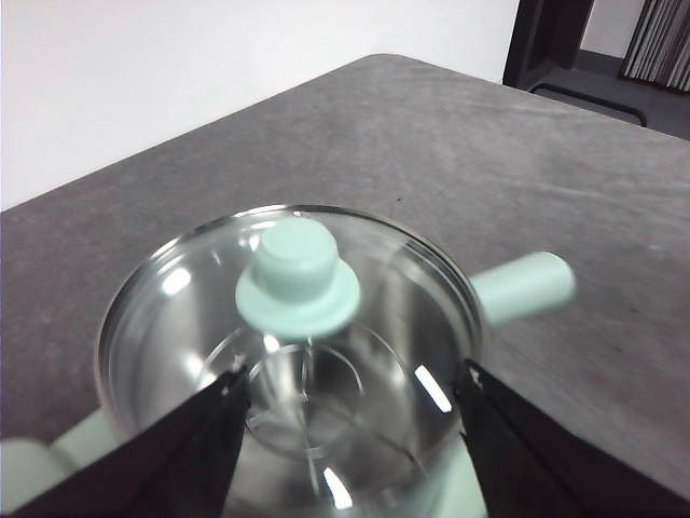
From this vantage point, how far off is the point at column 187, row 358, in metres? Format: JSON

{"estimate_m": 0.215}

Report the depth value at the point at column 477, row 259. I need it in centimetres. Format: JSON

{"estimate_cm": 46.8}

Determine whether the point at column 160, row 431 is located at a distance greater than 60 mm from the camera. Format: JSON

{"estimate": true}

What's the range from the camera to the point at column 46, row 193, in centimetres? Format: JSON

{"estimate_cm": 52.1}

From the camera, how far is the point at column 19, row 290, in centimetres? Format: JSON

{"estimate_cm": 41.5}

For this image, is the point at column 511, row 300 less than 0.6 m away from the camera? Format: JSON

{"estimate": true}

